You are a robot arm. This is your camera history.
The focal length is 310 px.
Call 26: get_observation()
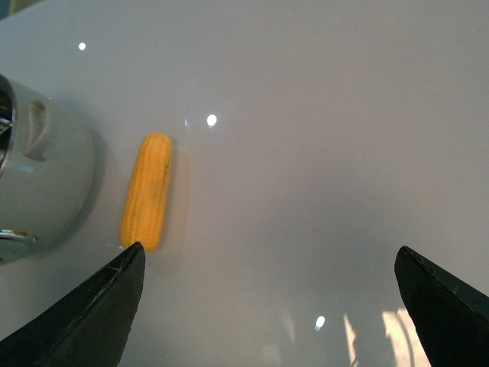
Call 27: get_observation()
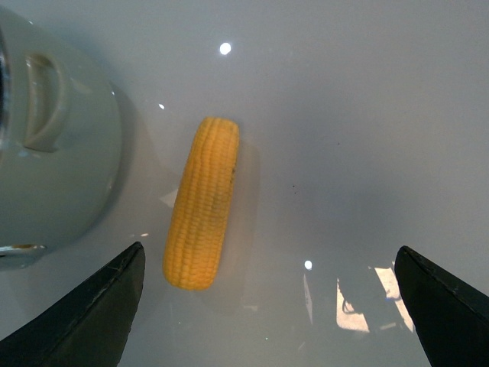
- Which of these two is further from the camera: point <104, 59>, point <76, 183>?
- Point <104, 59> lies farther out.
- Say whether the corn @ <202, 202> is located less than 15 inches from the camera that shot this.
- yes
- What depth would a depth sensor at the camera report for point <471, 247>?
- It's 9.5 inches away.
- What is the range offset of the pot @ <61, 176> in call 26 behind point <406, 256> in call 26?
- by 11.6 inches
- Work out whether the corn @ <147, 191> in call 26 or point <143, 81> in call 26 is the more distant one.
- point <143, 81> in call 26
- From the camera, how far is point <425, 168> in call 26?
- Depth: 12.9 inches.
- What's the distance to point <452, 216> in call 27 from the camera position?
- The depth is 9.7 inches.
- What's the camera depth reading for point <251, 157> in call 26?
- The camera is 15.7 inches from point <251, 157> in call 26.
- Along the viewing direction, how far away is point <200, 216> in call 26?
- Approximately 15.7 inches.
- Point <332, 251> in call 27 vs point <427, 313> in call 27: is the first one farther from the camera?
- yes
